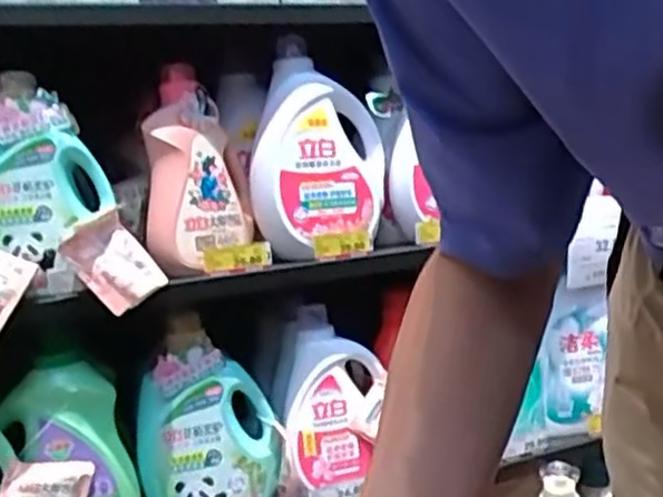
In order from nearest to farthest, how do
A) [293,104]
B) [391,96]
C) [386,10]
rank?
[386,10] < [293,104] < [391,96]

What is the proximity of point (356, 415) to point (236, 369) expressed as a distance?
0.653ft

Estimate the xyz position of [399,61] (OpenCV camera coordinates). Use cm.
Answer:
(3.1, -8.6, 36.7)

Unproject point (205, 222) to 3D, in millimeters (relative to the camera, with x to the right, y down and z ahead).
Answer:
(-179, -37, 1150)

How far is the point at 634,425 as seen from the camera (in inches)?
19.82

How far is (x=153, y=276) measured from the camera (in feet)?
3.525

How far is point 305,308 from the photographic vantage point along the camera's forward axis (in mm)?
1255

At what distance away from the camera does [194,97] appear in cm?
116.8

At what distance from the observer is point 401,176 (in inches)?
50.31

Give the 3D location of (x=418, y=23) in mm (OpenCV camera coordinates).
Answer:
(39, -101, 361)

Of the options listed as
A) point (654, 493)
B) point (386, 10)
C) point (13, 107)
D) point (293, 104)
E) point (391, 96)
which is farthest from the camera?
point (391, 96)

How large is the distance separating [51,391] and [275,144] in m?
0.459

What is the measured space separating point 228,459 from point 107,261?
0.340m

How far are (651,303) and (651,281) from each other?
14 mm

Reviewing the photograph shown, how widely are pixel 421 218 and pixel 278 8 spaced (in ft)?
1.254

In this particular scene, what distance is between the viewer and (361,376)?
1.368 m

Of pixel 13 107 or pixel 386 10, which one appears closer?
pixel 386 10

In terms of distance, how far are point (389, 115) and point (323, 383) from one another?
0.450 metres

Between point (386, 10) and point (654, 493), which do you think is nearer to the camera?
point (386, 10)

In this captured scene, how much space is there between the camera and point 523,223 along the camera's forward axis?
1.285ft

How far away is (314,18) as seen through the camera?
1.185 metres

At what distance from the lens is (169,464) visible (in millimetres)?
1145

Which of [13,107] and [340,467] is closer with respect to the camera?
[13,107]
